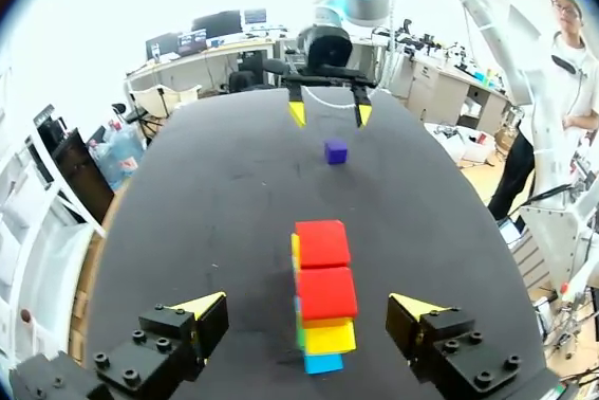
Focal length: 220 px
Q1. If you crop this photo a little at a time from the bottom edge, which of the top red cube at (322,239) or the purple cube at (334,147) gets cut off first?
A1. The top red cube.

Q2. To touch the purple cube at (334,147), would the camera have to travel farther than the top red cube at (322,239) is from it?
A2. Yes.

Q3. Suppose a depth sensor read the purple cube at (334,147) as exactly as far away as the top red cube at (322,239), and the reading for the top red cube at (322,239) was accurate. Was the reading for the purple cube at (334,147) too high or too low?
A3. Too low.

